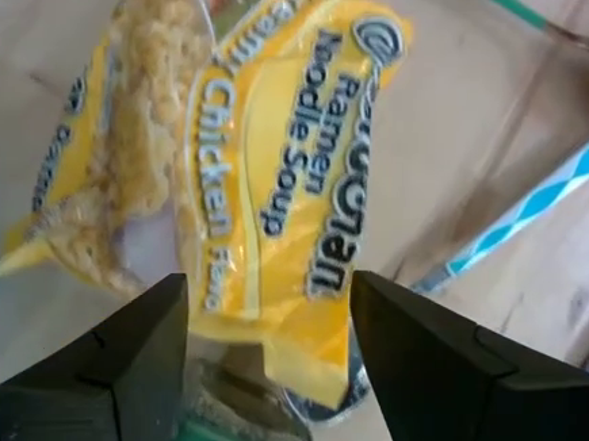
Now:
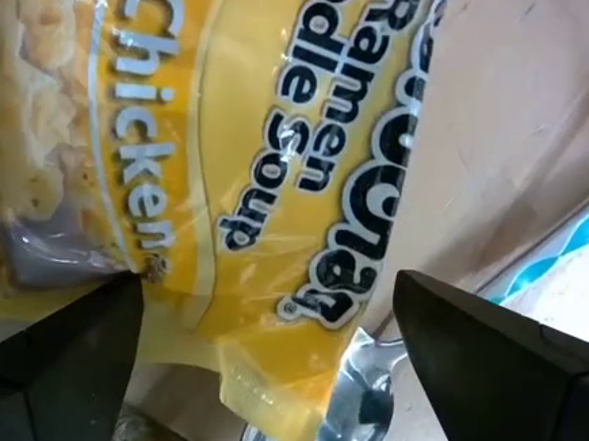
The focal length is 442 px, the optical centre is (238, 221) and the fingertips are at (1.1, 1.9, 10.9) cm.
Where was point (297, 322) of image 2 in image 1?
[314, 295]
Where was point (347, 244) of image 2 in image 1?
[338, 227]
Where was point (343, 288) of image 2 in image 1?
[337, 259]
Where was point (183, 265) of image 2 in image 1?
[238, 245]
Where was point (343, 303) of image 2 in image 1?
[340, 273]
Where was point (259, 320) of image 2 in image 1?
[291, 291]
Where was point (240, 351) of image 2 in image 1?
[277, 324]
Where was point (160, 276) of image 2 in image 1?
[224, 253]
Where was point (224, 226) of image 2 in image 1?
[262, 216]
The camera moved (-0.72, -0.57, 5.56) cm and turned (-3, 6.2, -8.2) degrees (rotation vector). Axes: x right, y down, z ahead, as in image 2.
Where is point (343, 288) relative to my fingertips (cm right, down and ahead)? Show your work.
In image 1: (337, 259)
Lens distortion: small
Corrected for the turn = (337, 259) rotated by (3, -6.2, 8.2) degrees = (283, 245)
Disparity in x = 283 - 343 = -60 px
Pixels from centre = 283 - 238 = 45 px
Depth = (focal length * move right - pixels from centre * move ahead) / disparity = (442 * (-0.72) - 45 * 5.56) / (-60) = (-318.24 - 250.2) / (-60) = -568.44 / (-60) = 9.5 cm
Right of the camera = (x - centre x) * depth / focal length = (343 - 238) * 9.5 / 442 = 2.3 cm
Down from the camera = (y - centre y) * depth / focal length = (288 - 221) * 9.5 / 442 = 1.4 cm
From the fingertips = (right, down, depth) - fingertips = (2.3, 1.4, 9.5) - (1.1, 1.9, 10.9) = (1.2, -0.5, -1.4) cm
Between the fingers? yes
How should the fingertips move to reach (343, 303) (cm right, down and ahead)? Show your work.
In image 1: (340, 273)
Lens distortion: small
Corrected for the turn = (340, 273) rotated by (3, -6.2, 8.2) degrees = (284, 259)
Disparity in x = 284 - 343 = -59 px
Pixels from centre = 284 - 238 = 46 px
Depth = (focal length * move right - pixels from centre * move ahead) / disparity = (442 * (-0.72) - 46 * 5.56) / (-59) = (-318.24 - 255.76) / (-59) = -574 / (-59) = 9.7 cm
Right of the camera = (x - centre x) * depth / focal length = (343 - 238) * 9.7 / 442 = 2.3 cm
Down from the camera = (y - centre y) * depth / focal length = (303 - 221) * 9.7 / 442 = 1.8 cm
From the fingertips = (right, down, depth) - fingertips = (2.3, 1.8, 9.7) - (1.1, 1.9, 10.9) = (1.2, -0.1, -1.2) cm
Between the fingers? yes
